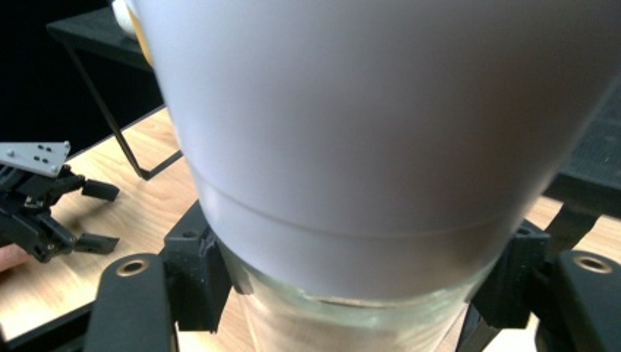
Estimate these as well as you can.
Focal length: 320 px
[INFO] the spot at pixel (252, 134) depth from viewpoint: 42mm
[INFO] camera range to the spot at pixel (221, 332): 297mm
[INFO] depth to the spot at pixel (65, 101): 1190mm
